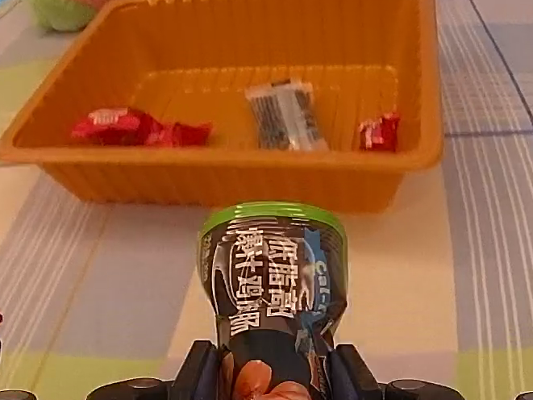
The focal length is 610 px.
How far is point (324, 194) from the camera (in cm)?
34.3
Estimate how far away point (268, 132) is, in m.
0.395
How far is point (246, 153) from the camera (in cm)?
31.6
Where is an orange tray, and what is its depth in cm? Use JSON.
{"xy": [183, 54], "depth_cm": 49.6}
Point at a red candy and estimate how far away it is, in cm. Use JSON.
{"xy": [111, 127], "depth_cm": 38.8}
